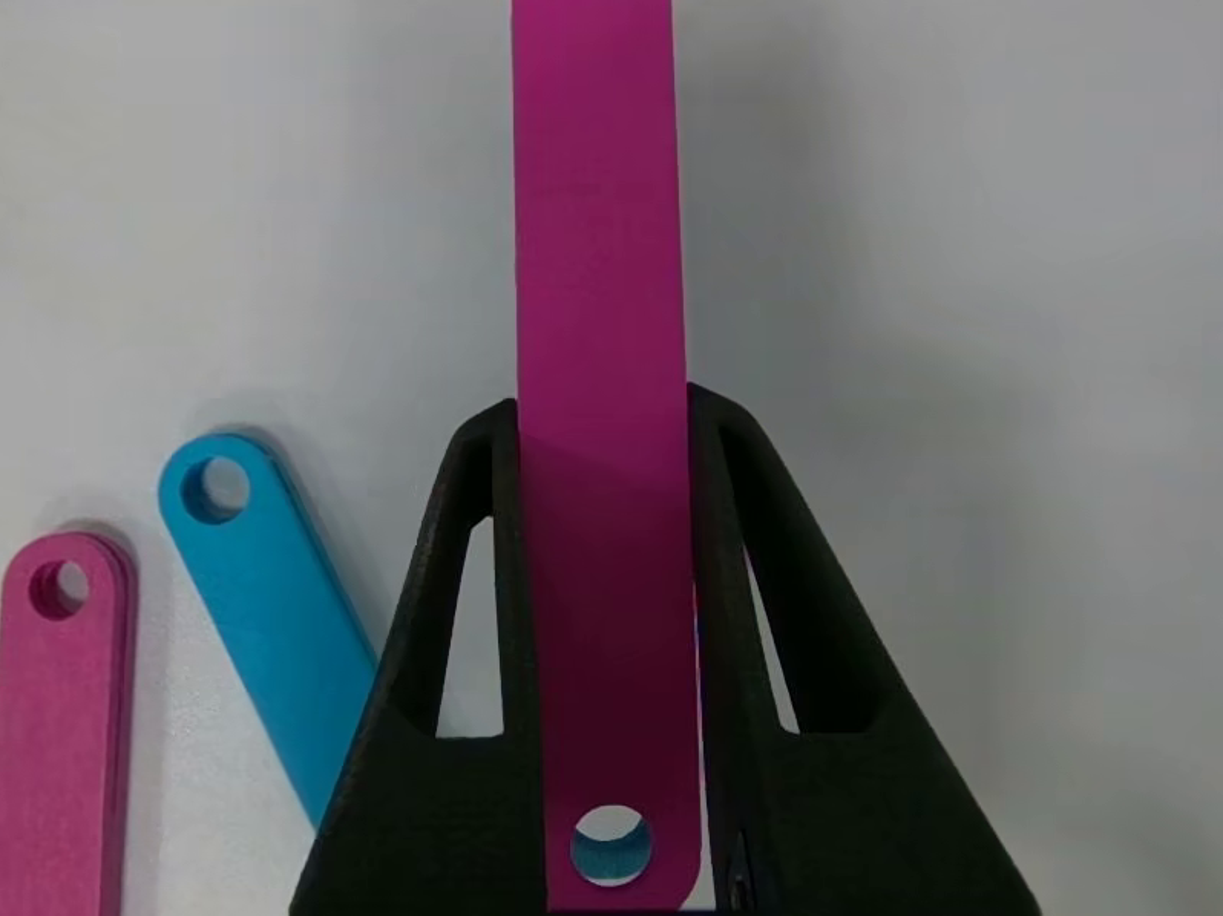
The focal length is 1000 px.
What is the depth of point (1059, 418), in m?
0.154
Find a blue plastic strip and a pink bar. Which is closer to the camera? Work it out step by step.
Blue plastic strip: at (252, 556), depth ≈ 14.9 cm
Pink bar: at (600, 281), depth ≈ 11.5 cm
Depths: 11.5 < 14.9
Answer: pink bar
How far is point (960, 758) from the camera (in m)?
0.150
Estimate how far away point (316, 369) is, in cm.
15.8
